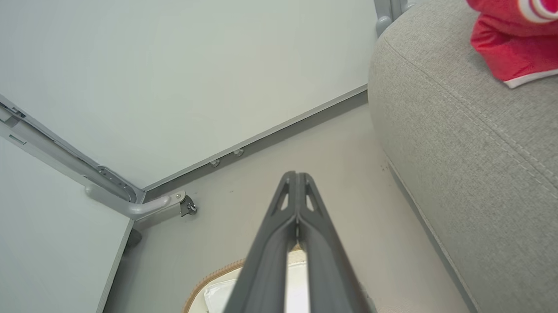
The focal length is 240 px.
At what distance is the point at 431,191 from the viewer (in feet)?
0.88

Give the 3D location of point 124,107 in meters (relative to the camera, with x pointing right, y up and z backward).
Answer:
(-0.412, 0.131, -0.655)

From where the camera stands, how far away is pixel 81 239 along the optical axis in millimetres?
619

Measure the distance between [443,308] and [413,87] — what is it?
1.098ft

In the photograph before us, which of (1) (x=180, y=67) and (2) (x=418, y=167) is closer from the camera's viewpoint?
(2) (x=418, y=167)

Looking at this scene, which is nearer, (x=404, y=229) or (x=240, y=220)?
(x=404, y=229)

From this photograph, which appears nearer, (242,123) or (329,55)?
(329,55)

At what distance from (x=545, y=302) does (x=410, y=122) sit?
193mm

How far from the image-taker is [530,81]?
17.3cm

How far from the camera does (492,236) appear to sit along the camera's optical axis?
183mm

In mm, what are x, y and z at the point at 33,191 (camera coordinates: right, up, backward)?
(-575, -81, -563)

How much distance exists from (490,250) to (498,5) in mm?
193

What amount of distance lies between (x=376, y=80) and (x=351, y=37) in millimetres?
301

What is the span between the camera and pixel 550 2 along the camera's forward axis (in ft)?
0.45

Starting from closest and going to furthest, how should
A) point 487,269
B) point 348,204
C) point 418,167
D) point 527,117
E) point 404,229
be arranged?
1. point 527,117
2. point 487,269
3. point 418,167
4. point 404,229
5. point 348,204

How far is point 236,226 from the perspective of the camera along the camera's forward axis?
2.154 feet

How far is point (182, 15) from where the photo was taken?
1.731 ft

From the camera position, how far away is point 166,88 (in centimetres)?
63.4

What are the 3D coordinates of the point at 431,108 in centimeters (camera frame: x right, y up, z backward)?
(15.7, 4.9, -24.4)

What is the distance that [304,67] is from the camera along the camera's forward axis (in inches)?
24.83

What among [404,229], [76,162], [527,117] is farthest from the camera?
[76,162]

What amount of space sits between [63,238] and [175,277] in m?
0.28

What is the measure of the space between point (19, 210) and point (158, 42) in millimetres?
483
